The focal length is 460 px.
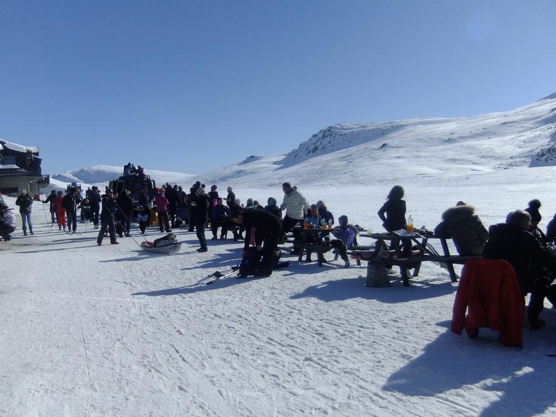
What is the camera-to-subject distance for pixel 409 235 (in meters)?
7.80

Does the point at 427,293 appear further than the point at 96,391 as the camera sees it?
Yes

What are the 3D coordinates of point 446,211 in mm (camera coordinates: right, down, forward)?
(2579, 53, 7125)

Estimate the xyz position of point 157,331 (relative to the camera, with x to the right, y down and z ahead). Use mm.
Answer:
(-1469, 1501, 5553)

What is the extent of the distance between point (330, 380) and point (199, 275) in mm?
5384

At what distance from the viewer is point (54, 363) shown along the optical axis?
455 centimetres

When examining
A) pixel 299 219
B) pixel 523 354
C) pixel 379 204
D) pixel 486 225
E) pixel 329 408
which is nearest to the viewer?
pixel 329 408

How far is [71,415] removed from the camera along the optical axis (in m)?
3.51

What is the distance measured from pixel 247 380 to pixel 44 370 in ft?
6.58

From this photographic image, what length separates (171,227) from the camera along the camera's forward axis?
1985cm

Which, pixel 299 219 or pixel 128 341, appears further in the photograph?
pixel 299 219

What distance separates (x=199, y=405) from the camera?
3671mm

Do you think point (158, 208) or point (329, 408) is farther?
point (158, 208)

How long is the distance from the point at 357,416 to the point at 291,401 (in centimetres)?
55

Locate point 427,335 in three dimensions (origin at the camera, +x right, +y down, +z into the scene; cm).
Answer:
(166, 141, 514)

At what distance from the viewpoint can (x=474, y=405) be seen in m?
3.56

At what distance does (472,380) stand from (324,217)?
8097 millimetres

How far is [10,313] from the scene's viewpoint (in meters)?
6.35

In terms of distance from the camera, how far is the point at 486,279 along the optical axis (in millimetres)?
4775

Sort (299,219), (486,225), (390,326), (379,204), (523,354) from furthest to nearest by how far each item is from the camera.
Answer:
(379,204)
(486,225)
(299,219)
(390,326)
(523,354)

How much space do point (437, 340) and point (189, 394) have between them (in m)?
2.69

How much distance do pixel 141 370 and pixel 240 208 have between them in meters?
6.21

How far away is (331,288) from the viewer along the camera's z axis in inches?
297
